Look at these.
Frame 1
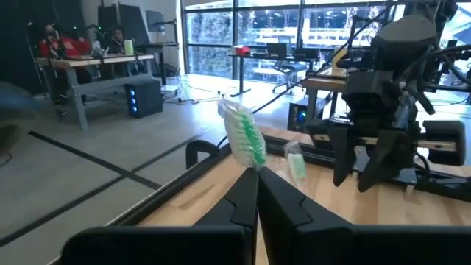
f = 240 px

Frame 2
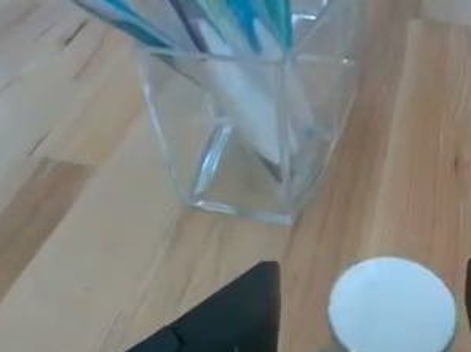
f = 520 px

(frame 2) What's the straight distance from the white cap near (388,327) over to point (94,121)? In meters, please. Estimated: 0.23m.
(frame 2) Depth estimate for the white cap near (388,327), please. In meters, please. Roughly 0.08m from the viewpoint.
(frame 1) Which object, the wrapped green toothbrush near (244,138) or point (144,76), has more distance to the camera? Point (144,76) is more distant.
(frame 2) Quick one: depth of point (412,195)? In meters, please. About 0.22m from the camera.
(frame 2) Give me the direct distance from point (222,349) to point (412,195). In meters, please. Around 0.18m.
